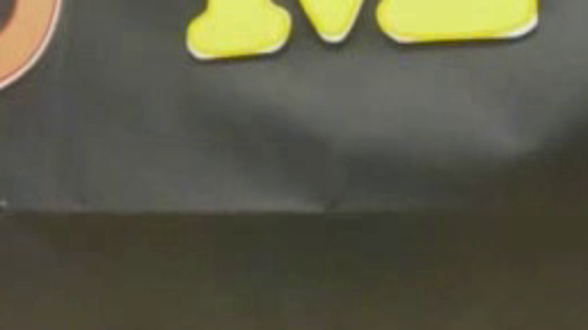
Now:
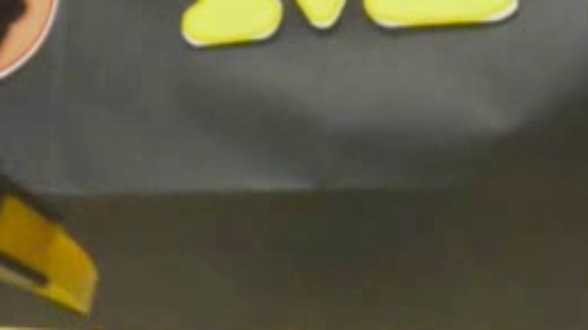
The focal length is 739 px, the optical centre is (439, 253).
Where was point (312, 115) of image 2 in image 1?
[321, 133]
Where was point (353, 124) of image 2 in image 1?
[364, 143]
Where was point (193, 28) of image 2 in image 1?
[198, 41]
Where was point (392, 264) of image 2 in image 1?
[403, 289]
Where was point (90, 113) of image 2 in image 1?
[90, 127]
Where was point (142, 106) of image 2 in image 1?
[145, 121]
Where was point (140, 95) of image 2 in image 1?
[143, 109]
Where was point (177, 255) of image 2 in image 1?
[179, 276]
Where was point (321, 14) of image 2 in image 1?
[332, 28]
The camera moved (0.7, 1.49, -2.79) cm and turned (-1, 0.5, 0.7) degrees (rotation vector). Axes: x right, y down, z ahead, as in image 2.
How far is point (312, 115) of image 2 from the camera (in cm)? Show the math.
In image 1: (321, 133)
Lens distortion: too large to triangulate
Depth by eye ≈ 71.1 cm
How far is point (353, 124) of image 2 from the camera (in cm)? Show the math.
In image 1: (364, 143)
Lens distortion: too large to triangulate
Depth by eye ≈ 70.4 cm
